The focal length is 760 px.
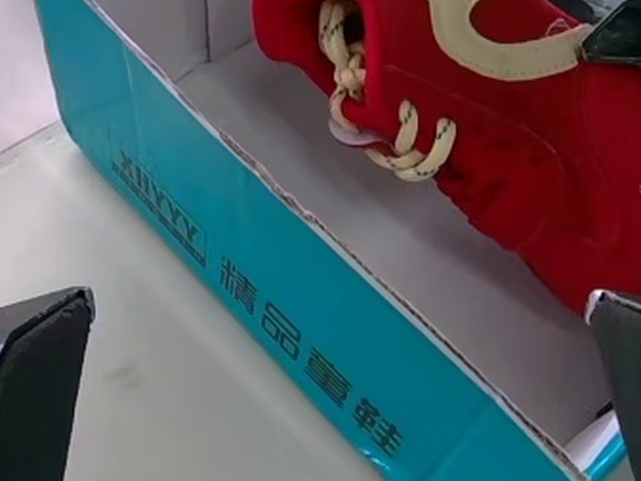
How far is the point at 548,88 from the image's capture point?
0.711 ft

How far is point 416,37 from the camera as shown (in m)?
0.222

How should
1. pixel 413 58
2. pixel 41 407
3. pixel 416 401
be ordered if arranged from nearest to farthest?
pixel 41 407 < pixel 416 401 < pixel 413 58

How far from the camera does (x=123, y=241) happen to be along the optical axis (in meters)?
0.270

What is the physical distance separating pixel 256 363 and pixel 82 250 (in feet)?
0.252

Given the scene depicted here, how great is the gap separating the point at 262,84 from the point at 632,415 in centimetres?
24.3

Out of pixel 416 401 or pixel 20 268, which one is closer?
pixel 416 401

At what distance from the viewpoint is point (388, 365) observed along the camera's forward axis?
18.2cm

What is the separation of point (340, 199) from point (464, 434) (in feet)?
0.428

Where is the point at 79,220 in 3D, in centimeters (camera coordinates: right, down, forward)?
(-8.9, -0.7, 27.4)

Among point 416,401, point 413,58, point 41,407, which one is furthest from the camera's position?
point 413,58

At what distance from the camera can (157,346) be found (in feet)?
0.816

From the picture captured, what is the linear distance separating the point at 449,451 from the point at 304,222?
2.59 inches

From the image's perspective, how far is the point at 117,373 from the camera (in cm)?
24.2

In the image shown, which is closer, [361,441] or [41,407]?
[41,407]

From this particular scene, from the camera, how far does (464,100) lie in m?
0.226

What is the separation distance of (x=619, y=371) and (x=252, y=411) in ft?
0.520

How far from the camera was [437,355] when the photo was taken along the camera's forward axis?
0.161 m

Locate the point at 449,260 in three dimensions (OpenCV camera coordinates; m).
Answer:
(0.046, 0.008, 0.273)

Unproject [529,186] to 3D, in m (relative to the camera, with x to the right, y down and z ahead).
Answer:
(0.062, -0.016, 0.228)

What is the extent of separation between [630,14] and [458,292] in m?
0.107

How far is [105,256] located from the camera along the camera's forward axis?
0.266 meters

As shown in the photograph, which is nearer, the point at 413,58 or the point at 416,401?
the point at 416,401
